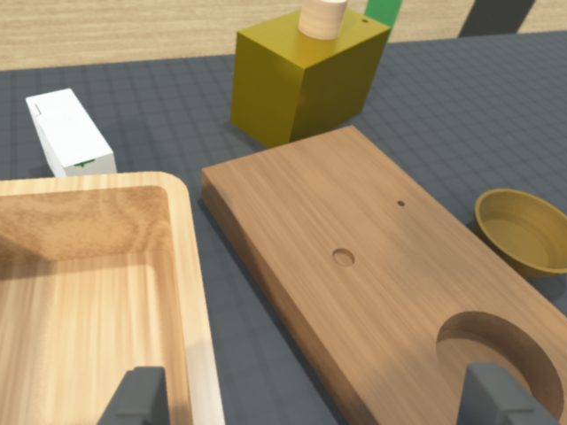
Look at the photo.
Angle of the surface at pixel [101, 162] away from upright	0 degrees
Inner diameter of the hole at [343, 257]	11 millimeters
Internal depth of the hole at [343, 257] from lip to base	3 millimeters
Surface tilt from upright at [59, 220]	0 degrees
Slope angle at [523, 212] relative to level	64 degrees
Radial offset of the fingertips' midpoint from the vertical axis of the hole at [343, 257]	86 millimeters
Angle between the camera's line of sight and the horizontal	47 degrees
